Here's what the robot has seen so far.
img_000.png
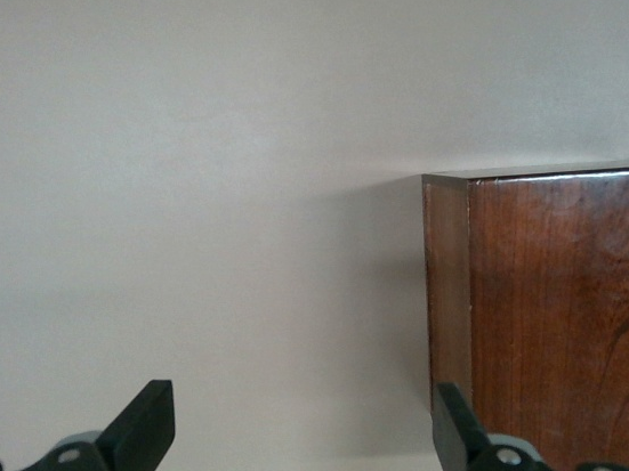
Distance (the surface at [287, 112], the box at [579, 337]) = 41.5 centimeters
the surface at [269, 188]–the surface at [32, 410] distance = 48.2 centimeters
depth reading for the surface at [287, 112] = 57.3 centimeters
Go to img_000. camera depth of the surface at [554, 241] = 37.2 centimeters
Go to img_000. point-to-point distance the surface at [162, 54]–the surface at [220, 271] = 29.0 centimeters
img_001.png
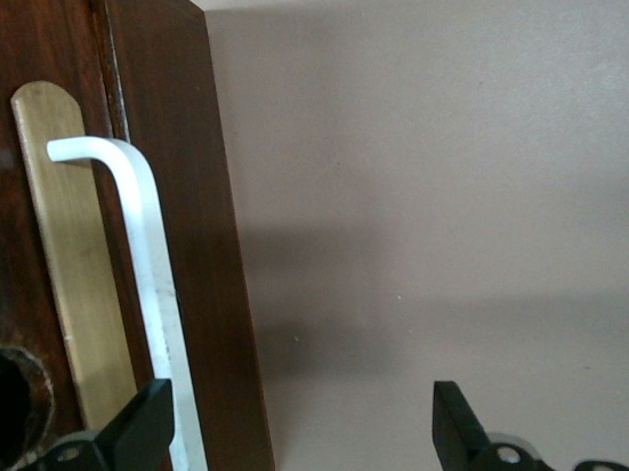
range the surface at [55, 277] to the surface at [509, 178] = 24.1 centimeters
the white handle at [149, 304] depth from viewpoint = 16.0 centimeters
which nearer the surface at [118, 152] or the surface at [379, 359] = the surface at [118, 152]
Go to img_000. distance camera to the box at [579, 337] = 38.4 centimeters
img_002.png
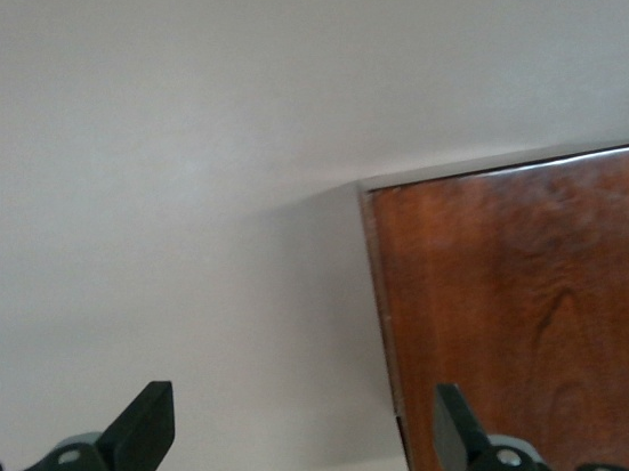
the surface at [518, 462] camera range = 9.9 centimeters
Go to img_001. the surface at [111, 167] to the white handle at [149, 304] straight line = 5.0 centimeters
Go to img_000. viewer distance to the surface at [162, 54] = 57.0 centimeters
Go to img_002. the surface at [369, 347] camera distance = 61.4 centimeters
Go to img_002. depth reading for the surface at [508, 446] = 10.9 centimeters
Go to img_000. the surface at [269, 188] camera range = 59.0 centimeters
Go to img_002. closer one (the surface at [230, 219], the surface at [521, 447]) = the surface at [521, 447]
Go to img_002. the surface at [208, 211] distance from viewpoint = 59.3 centimeters
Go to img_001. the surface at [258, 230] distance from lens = 30.9 centimeters
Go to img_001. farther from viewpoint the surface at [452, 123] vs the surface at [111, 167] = the surface at [452, 123]
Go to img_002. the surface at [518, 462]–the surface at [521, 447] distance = 1.6 centimeters
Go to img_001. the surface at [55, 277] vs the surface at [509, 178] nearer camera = the surface at [55, 277]
